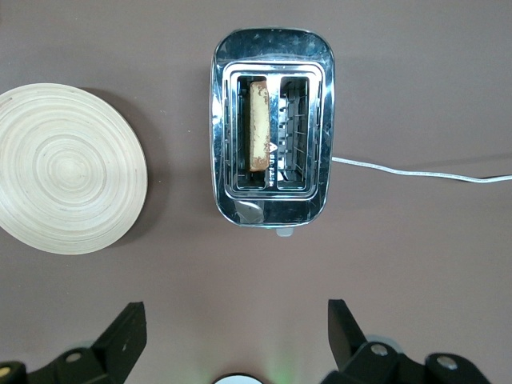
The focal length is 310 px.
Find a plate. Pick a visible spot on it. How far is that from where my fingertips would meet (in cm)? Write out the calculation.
Where the fingertips would meet: pixel (237, 306), depth ≈ 16.4 cm
Plate: pixel (74, 171), depth ≈ 54.6 cm
Ahead = object depth - fingertip depth = 54.6 - 16.4 = 38.2 cm
Right of the fingertips ≈ -31.6 cm
Down from the fingertips ≈ -9.8 cm
Straight-line distance = √(ahead² + right² + down²) = √(38.2² + (-31.6)² + (-9.8)²) = 50.5 cm
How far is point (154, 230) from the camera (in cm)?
60.2
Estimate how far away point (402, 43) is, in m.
0.534
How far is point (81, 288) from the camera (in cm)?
62.6
